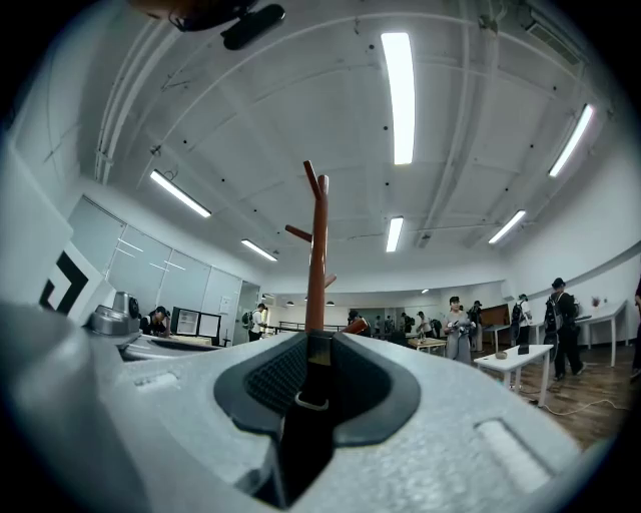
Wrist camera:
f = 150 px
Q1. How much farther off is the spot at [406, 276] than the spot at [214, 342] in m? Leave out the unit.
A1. 1.36

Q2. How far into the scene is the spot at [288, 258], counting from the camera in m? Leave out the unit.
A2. 5.17

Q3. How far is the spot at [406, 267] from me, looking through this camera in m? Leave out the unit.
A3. 4.00

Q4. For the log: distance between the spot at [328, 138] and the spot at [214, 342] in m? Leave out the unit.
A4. 4.29

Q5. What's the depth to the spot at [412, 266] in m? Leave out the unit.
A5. 3.94

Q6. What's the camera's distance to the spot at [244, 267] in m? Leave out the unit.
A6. 4.34

